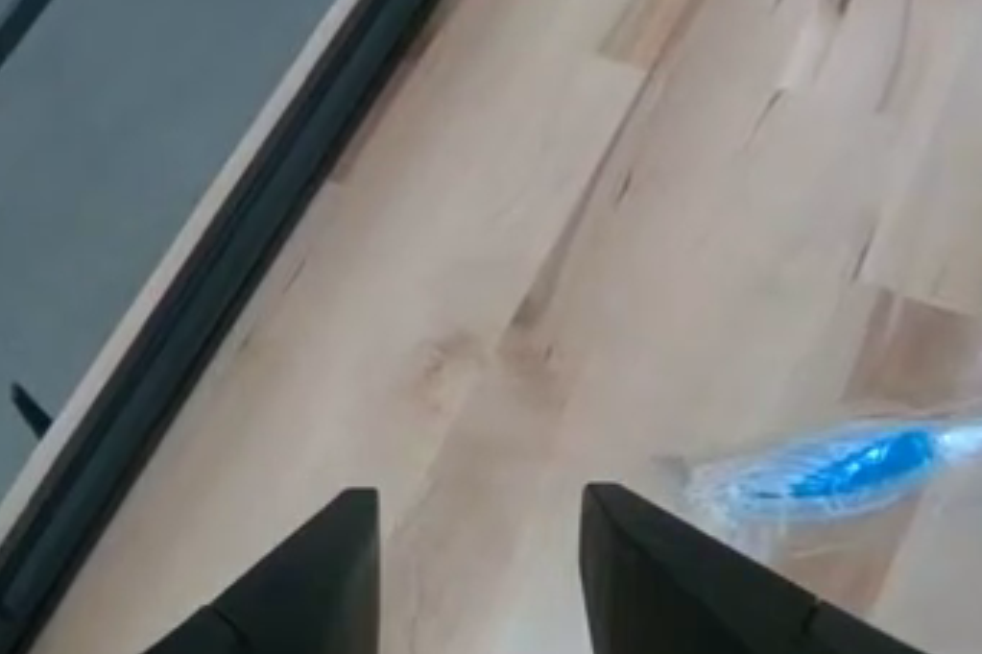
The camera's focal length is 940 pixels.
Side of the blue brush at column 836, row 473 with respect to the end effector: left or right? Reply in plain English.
Horizontally, the blue brush at column 836, row 473 is offset from the gripper to the right.
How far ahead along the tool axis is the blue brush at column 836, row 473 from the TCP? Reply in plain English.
Moving straight along its axis, the tool tip reaches the level of the blue brush at column 836, row 473 after 0.025 m.
